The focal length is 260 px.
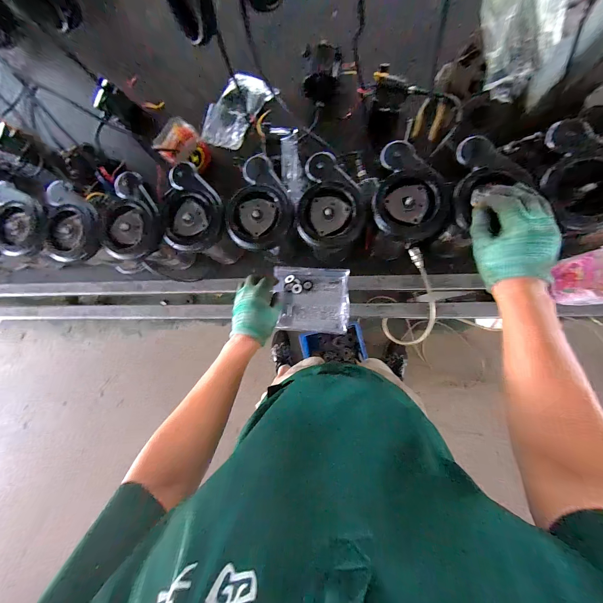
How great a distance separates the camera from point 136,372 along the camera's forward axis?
156.8cm

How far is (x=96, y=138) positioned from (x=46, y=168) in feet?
0.678

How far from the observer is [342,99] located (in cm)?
60.6

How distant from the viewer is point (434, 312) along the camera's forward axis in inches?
21.66

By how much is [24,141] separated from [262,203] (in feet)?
2.570

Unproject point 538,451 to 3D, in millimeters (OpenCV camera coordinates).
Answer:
(285, 180, 310)

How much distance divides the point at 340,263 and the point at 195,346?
1.292 metres

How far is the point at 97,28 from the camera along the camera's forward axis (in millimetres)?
622

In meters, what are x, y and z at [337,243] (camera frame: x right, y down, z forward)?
(0.080, -0.129, 0.571)

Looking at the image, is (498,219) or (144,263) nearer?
(498,219)

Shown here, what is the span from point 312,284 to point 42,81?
706 millimetres

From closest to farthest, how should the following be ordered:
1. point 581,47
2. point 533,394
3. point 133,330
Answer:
1. point 533,394
2. point 581,47
3. point 133,330

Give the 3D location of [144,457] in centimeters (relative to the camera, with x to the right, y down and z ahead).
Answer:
(-21.0, 21.0, 34.5)

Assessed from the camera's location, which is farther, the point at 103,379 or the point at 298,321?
the point at 103,379

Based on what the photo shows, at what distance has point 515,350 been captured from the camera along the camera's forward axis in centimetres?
34.1

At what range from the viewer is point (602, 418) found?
289 mm

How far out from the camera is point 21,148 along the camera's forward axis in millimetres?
706

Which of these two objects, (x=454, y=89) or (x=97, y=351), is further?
(x=97, y=351)

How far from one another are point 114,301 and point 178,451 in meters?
1.308

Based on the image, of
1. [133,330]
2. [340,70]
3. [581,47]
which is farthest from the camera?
[133,330]

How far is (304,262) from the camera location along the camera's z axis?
598mm

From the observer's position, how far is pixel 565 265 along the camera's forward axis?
0.472m

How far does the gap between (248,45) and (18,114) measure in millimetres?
617
